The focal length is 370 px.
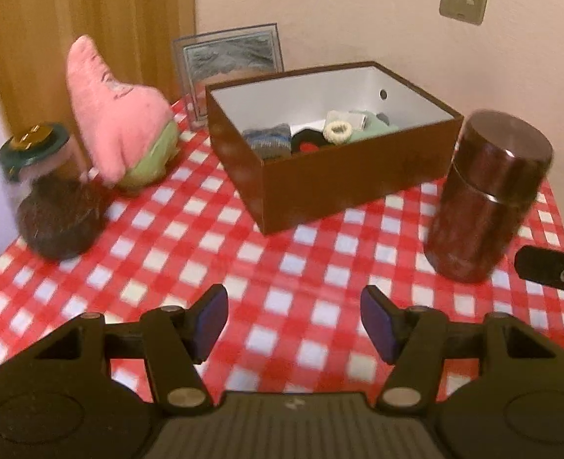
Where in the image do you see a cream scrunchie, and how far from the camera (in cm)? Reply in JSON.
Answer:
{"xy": [337, 132], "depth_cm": 56.2}

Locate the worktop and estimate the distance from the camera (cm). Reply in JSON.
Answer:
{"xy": [285, 285], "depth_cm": 42.7}

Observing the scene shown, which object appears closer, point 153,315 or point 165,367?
point 165,367

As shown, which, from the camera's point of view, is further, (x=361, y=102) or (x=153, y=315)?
(x=361, y=102)

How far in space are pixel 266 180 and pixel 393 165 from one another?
7.72 inches

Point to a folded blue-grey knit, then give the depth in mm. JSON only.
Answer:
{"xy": [268, 139], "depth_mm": 545}

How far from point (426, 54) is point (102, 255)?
2.142 feet

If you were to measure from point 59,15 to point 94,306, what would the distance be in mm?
410

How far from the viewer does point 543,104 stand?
1.872 ft

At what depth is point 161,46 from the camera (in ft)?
2.148

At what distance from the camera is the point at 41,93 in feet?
1.397

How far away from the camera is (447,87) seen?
63.9 cm

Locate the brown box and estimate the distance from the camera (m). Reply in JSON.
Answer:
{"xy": [344, 181], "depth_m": 0.474}

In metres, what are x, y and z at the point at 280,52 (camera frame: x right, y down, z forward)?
(-0.005, -0.355, 0.687)

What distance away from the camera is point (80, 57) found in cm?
44.1

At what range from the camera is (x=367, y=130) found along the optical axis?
2.013 feet

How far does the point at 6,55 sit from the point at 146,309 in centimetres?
37.9

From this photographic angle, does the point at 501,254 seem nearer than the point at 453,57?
Yes

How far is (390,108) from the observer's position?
0.660 meters

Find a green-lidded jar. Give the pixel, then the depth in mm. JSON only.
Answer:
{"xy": [36, 147], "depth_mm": 352}

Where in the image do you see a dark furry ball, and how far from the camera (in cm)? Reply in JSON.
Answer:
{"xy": [58, 221], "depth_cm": 40.2}

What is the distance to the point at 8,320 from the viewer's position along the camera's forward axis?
358mm

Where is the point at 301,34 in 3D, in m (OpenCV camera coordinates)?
(0.037, -0.396, 0.679)
